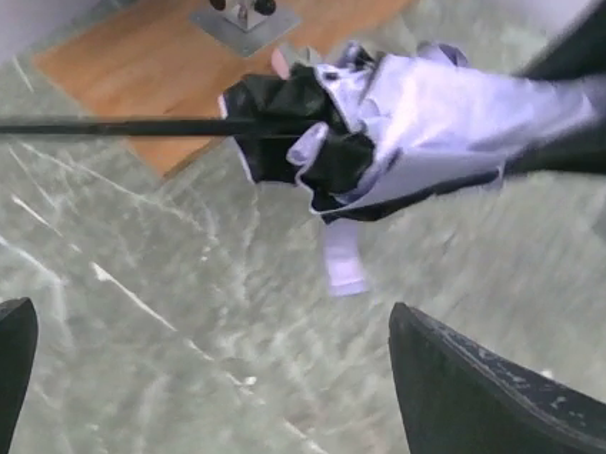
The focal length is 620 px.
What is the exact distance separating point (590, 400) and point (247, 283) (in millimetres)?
463

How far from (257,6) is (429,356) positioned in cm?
63.2

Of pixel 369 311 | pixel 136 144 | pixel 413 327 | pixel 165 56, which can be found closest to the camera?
pixel 413 327

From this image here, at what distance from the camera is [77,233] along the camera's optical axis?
1.809ft

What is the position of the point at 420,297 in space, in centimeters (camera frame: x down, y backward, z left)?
(6.3, -56.0, -10.2)

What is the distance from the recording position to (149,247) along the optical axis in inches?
21.79

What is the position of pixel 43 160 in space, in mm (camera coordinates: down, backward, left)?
(-66, -592, 259)

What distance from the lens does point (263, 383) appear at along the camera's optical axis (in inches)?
19.54

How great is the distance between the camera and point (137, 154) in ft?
1.980

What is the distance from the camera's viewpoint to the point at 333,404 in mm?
494

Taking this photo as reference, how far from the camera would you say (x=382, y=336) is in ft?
1.749

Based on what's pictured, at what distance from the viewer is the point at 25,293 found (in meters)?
0.512

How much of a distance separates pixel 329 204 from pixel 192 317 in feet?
0.812

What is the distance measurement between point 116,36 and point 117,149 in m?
0.160

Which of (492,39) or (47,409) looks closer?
(47,409)

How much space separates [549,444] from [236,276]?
1.581 ft

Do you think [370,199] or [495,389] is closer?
[495,389]

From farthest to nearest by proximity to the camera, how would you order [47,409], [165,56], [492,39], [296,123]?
[492,39], [165,56], [47,409], [296,123]

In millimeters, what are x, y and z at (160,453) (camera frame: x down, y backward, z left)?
(172, -454, 108)

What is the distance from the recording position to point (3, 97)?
2.072 feet

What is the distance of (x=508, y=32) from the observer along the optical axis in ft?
2.582

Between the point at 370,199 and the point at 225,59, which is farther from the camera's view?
the point at 225,59

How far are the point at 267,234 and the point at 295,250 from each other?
3.0 cm
